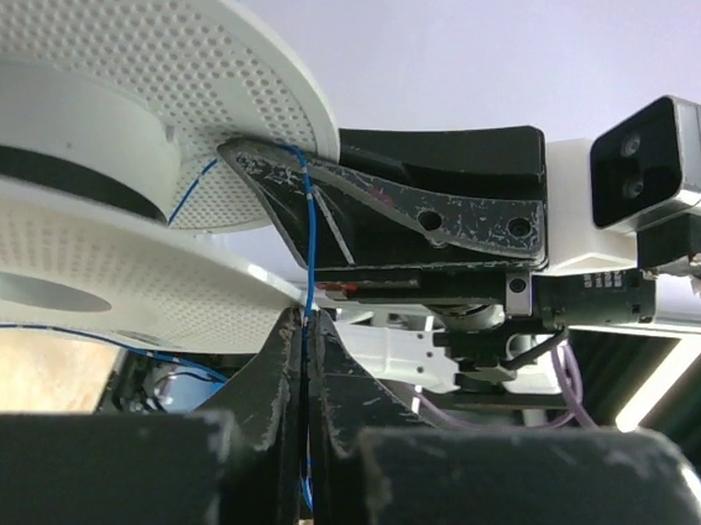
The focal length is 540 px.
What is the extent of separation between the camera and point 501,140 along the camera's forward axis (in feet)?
0.722

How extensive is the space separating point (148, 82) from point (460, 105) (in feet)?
2.042

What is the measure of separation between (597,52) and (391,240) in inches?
22.90

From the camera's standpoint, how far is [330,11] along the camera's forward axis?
64.0cm

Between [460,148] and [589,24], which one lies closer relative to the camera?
[460,148]

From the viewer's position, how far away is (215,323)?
0.184m

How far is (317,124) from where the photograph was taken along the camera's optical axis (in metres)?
0.178

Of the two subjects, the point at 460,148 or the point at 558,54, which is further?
the point at 558,54

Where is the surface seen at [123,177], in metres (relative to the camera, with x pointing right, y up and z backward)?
(-0.071, 0.027, -0.161)

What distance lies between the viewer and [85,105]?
0.508 feet

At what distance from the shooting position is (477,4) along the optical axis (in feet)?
2.075

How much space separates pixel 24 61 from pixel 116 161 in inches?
1.53

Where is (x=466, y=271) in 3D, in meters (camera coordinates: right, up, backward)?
(0.049, -0.004, -0.232)

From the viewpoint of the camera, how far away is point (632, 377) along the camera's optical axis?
11.247 ft

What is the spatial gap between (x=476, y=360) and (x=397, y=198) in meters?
0.178

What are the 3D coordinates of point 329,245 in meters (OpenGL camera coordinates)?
(-0.010, 0.008, -0.232)

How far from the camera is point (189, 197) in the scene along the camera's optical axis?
0.226m

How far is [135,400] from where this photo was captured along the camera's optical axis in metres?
0.529

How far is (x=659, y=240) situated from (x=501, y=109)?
0.561 m

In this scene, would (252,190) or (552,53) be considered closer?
(252,190)

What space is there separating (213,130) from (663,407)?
359.9 centimetres

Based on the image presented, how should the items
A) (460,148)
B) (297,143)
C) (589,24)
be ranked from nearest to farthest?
(297,143) → (460,148) → (589,24)

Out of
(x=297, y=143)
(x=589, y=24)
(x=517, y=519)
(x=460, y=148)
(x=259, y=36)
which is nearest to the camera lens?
(x=517, y=519)
